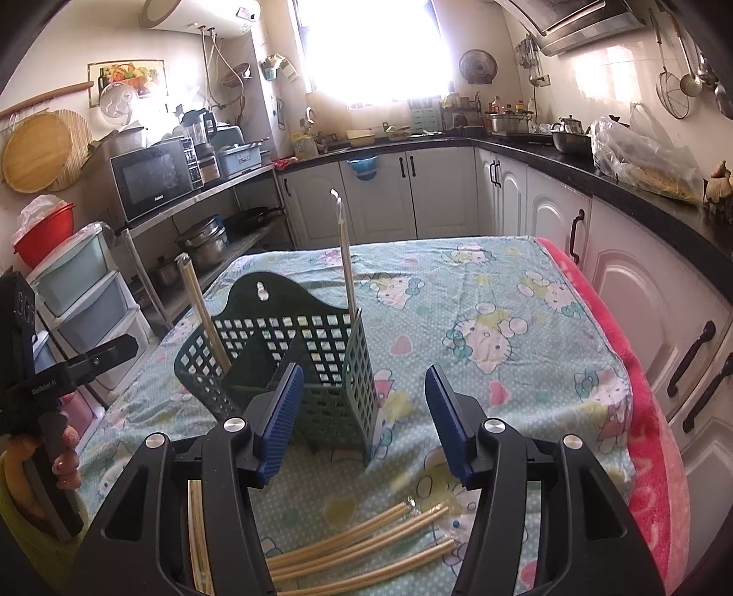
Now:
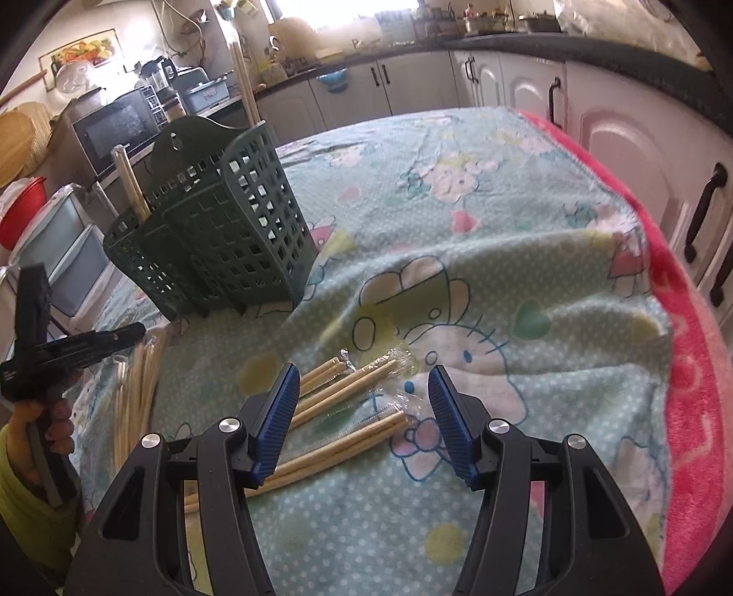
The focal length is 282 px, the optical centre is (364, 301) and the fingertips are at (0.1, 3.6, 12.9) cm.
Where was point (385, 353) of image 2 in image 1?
[440, 502]
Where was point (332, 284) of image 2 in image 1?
[400, 446]
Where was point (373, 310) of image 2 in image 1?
[432, 471]
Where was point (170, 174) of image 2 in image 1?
[248, 315]
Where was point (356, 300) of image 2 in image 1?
[421, 463]
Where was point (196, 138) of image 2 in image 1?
[286, 298]
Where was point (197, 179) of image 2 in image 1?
[280, 333]
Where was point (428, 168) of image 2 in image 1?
[469, 325]
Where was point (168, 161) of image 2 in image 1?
[248, 303]
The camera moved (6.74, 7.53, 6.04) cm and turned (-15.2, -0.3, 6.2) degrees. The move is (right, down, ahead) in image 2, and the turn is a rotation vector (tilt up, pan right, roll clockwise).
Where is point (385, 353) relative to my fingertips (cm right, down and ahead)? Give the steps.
Match in image 1: (440, 502)
Lens distortion: too large to triangulate
Depth by eye ≈ 15.9 cm
Right of the camera = (x − centre x) × depth / focal length = (385 − 364) × 15.9 / 282 = 1.2 cm
Down from the camera = (y − centre y) × depth / focal length = (353 − 301) × 15.9 / 282 = 2.9 cm
From the fingertips = (right, down, depth) − fingertips = (1.2, 2.9, 15.9) − (0.1, 3.6, 12.9) = (1.1, -0.7, 3.0) cm
Is that point where the fingertips would close? no
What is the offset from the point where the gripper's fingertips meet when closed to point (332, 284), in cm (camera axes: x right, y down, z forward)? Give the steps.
Match in image 1: (400, 446)
Lens distortion: too large to triangulate
Depth by eye ≈ 19.7 cm
Right of the camera = (x − centre x) × depth / focal length = (332 − 364) × 19.7 / 282 = -2.2 cm
Down from the camera = (y − centre y) × depth / focal length = (284 − 301) × 19.7 / 282 = -1.2 cm
From the fingertips = (right, down, depth) − fingertips = (-2.2, -1.2, 19.7) − (0.1, 3.6, 12.9) = (-2.3, -4.8, 6.8) cm
Is that point where the fingertips would close? no
